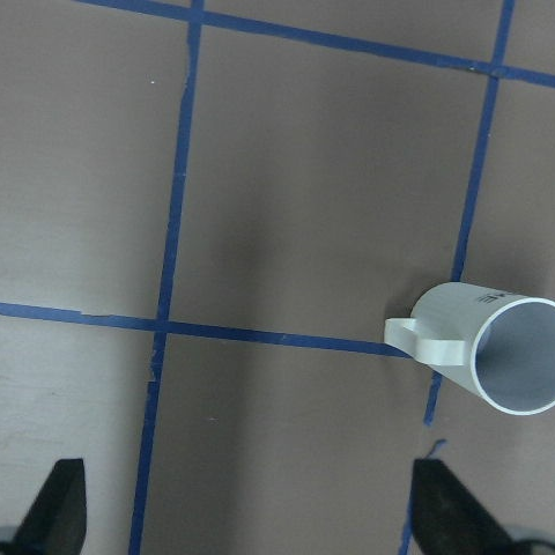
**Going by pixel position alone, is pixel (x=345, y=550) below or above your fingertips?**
below

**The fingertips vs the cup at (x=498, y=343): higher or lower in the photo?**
lower

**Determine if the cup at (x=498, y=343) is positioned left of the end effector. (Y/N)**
N

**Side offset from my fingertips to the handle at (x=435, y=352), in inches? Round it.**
right: 6 inches

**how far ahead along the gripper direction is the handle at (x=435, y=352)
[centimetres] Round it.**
21 centimetres

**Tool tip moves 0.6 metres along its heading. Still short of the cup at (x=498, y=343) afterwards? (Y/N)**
N

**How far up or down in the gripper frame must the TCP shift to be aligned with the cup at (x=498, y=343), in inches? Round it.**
down: 1 inch

